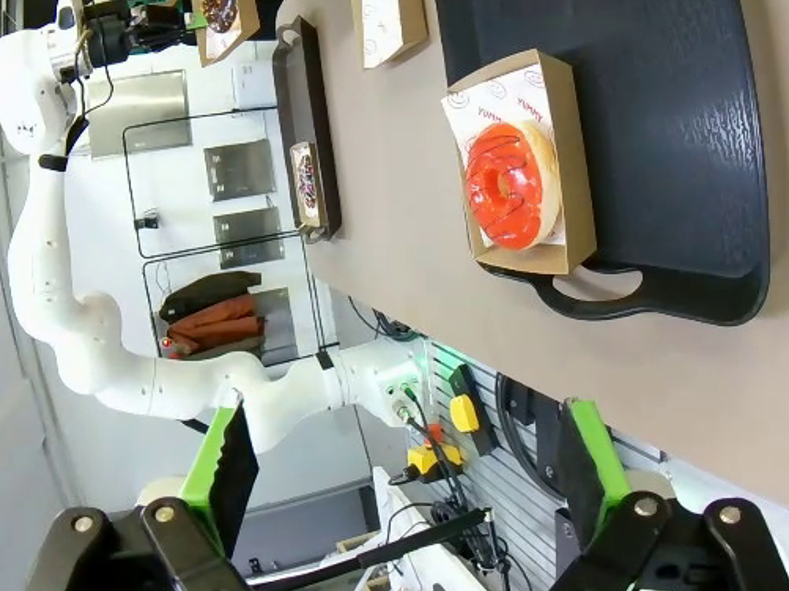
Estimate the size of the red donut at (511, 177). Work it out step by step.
Real span ≈ 8.9 cm
Opposite edges: (513, 125), (513, 249)
Apparent span = 249 − 125 = 124 px
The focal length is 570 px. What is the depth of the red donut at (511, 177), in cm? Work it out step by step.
Distance = focal length × real span ÷ apparent span = 570 × 8.9 ÷ 124 = 40.9 cm
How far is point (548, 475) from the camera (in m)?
0.72
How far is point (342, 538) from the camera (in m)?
4.82
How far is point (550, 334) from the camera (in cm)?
44.8
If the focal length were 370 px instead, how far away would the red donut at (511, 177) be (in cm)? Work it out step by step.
Distance = focal length × real span ÷ apparent span = 370 × 8.9 ÷ 124 = 26.6 cm
